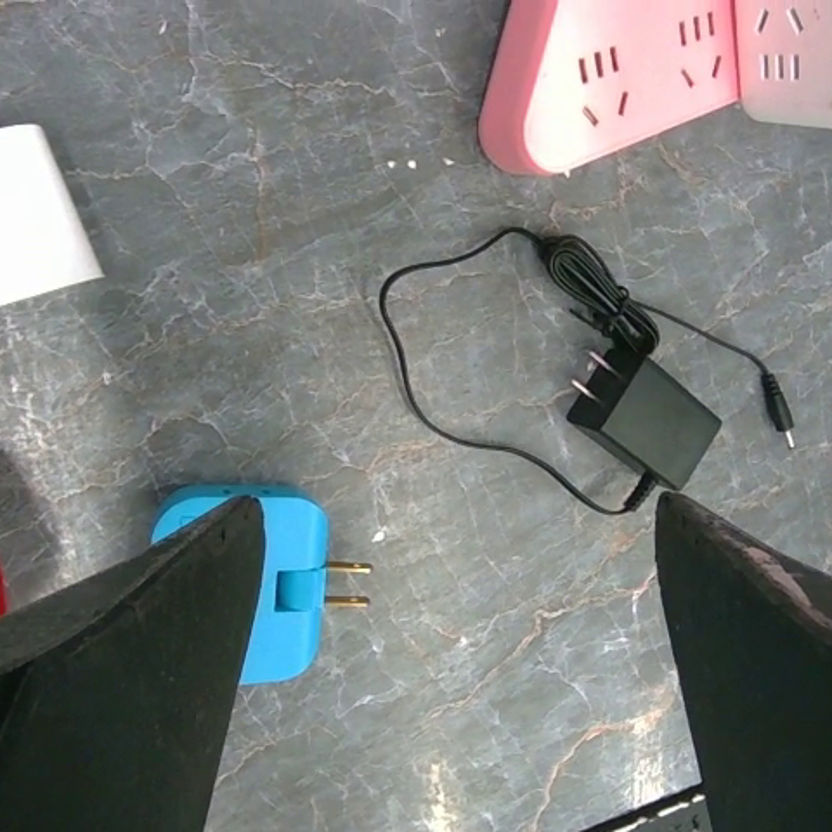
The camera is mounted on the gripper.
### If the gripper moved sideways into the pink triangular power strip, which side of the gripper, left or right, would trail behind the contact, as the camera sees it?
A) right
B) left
B)

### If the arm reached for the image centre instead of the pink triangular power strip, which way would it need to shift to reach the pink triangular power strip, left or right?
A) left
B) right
B)

